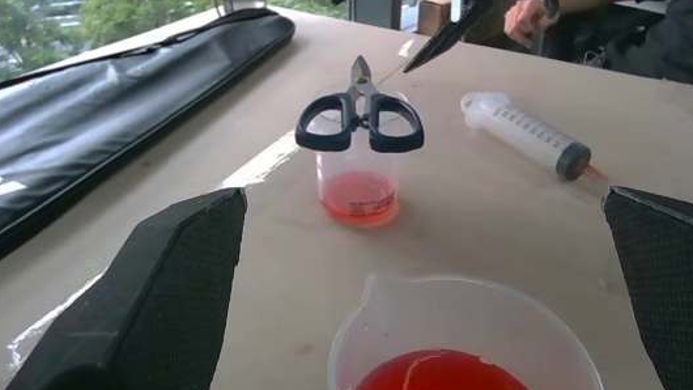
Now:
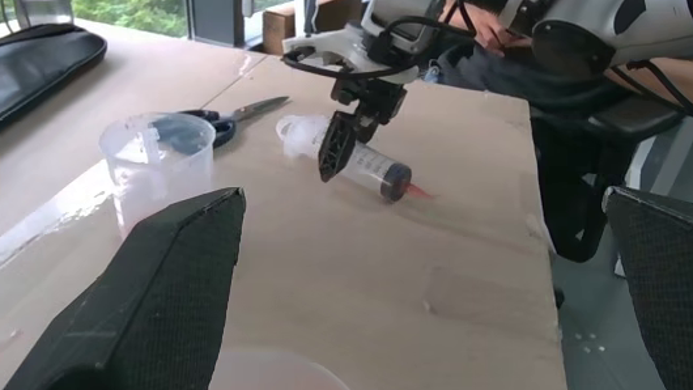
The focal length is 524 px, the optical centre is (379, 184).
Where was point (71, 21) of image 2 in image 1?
[265, 6]
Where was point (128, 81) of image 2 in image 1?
[314, 58]
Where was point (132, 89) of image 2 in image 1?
[318, 66]
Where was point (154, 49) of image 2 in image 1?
[334, 31]
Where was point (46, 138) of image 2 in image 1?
[251, 104]
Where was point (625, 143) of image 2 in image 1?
out of view
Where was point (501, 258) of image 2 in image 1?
hidden
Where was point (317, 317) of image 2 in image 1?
[495, 278]
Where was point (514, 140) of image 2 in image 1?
out of view
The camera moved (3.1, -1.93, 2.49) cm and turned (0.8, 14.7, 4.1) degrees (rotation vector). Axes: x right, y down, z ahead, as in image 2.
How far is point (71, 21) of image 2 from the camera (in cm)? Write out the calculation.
In image 1: (265, 6)
Lens distortion: too large to triangulate
Depth by eye ≈ 71.3 cm
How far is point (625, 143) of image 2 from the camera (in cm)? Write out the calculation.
In image 1: out of view, so can't triangulate
Depth by eye ≈ 82.4 cm
